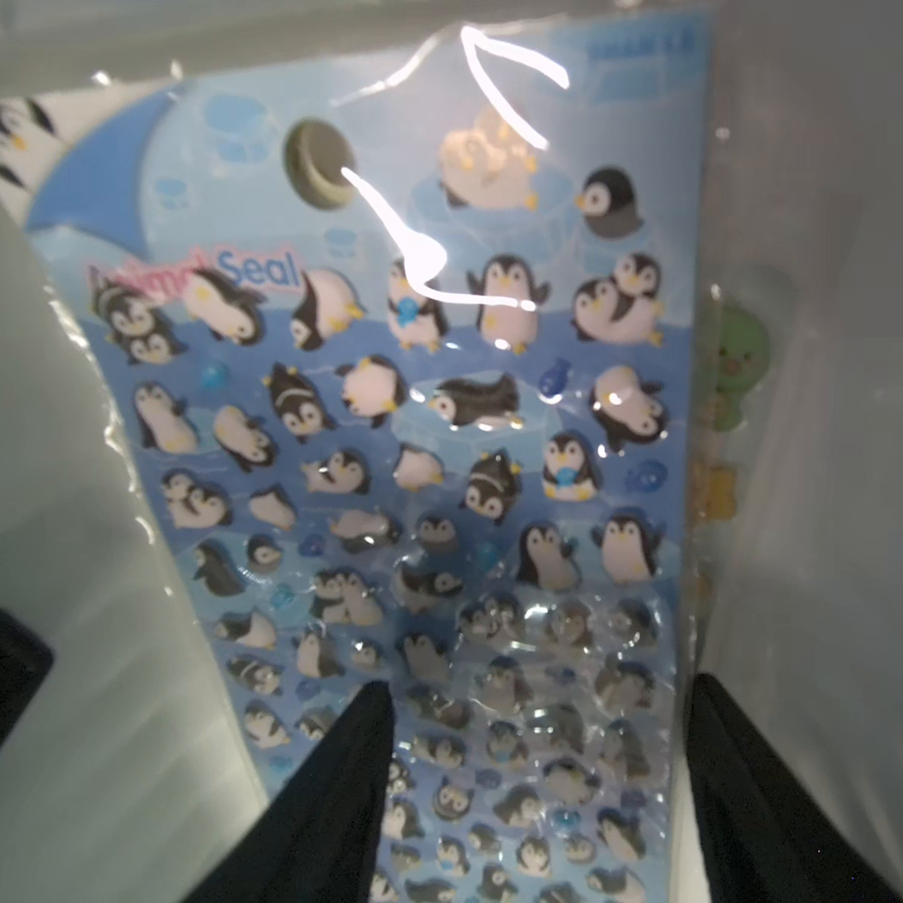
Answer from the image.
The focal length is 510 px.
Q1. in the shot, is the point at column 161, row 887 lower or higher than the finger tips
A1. lower

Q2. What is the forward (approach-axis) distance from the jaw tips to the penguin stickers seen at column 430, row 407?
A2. 0.9 cm

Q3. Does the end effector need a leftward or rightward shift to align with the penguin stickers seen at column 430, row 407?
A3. left

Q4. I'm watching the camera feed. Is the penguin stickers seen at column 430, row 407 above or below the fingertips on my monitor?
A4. above

